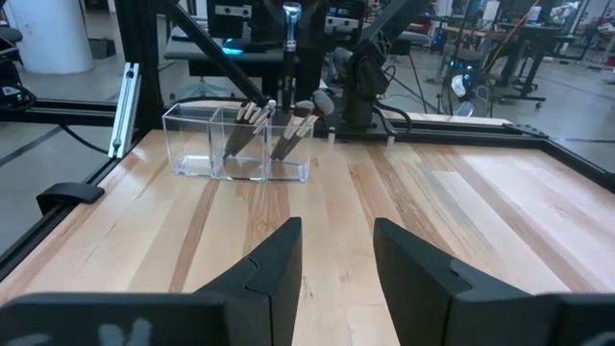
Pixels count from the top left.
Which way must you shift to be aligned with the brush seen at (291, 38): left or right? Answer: Left
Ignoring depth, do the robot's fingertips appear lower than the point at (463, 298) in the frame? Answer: No
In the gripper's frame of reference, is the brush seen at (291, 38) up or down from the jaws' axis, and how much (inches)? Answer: Up by 2.9 inches
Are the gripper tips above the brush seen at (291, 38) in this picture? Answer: No
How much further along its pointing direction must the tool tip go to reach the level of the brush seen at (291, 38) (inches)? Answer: 10.4 inches
